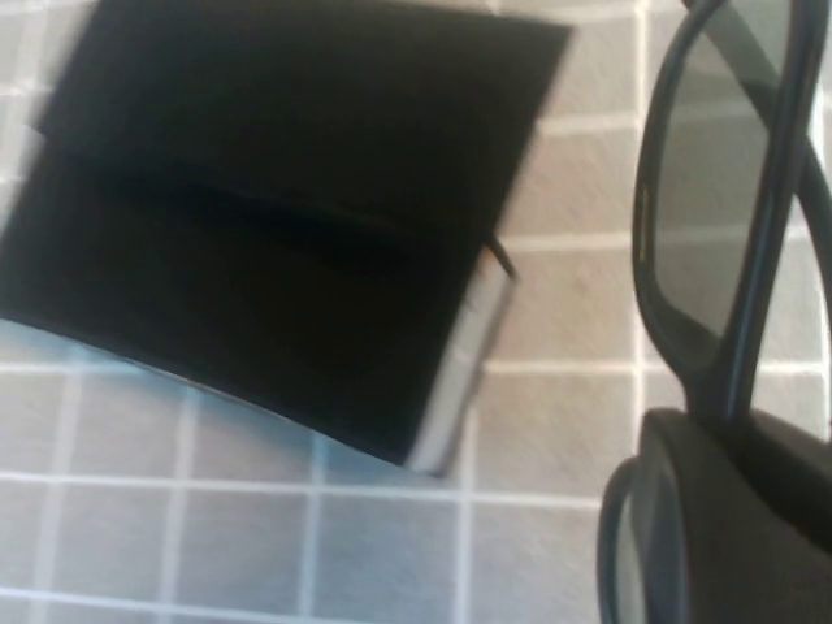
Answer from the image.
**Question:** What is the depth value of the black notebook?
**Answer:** 22.8 cm

